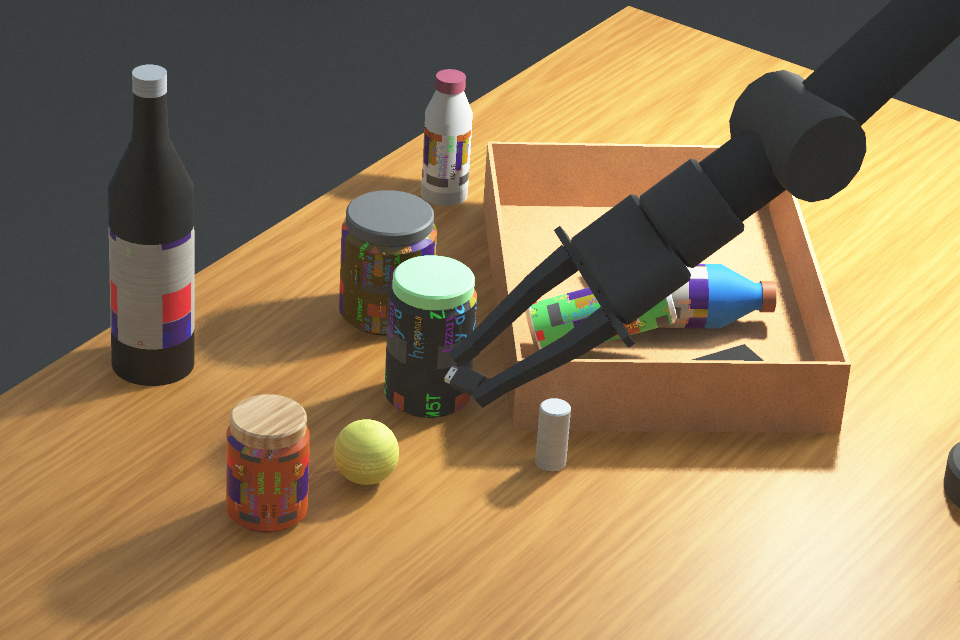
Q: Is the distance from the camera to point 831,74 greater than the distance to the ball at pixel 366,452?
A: no
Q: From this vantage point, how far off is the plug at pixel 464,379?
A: approx. 6.6 ft
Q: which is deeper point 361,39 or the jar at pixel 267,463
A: point 361,39
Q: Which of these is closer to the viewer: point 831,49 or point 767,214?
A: point 767,214
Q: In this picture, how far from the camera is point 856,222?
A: approx. 9.1 ft
